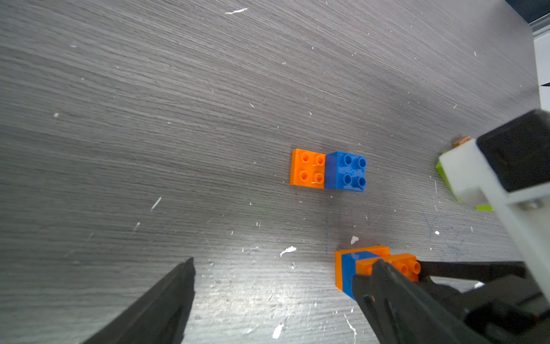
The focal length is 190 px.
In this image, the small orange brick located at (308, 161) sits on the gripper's right.
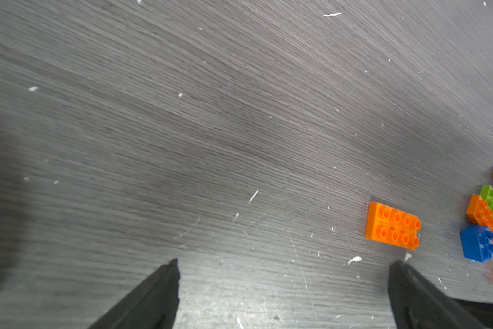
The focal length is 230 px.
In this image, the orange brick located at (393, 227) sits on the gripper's right.
